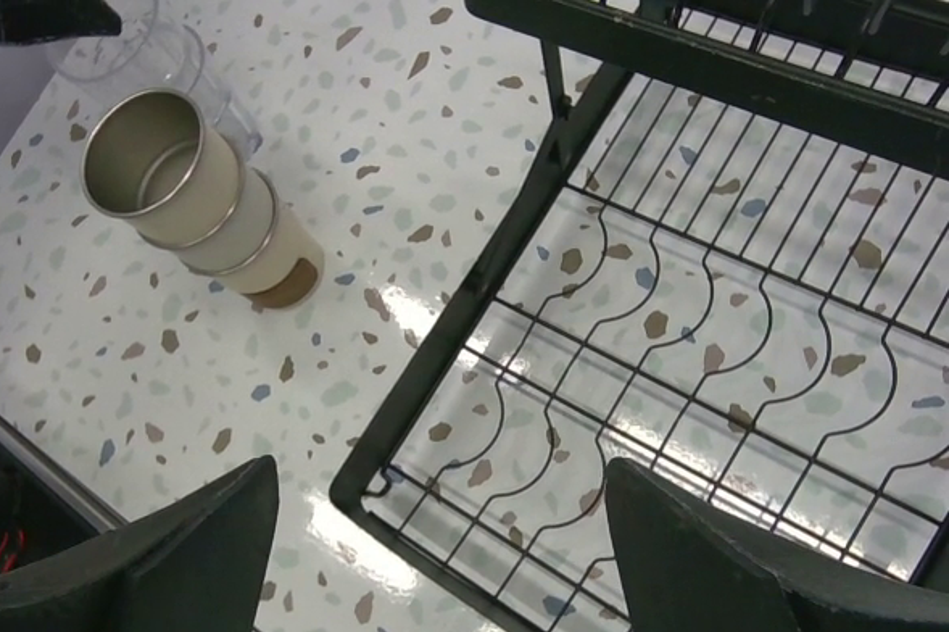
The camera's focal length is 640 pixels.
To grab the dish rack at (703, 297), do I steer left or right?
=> Right
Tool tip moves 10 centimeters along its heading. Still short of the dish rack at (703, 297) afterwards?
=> Yes
